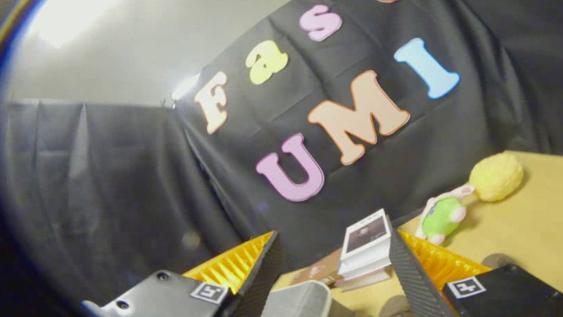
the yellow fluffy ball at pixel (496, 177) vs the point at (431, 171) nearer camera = The yellow fluffy ball at pixel (496, 177)
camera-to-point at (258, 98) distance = 112.9 cm
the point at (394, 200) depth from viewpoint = 89.2 cm
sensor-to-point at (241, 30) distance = 118.6 cm
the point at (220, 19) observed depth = 114.9 cm
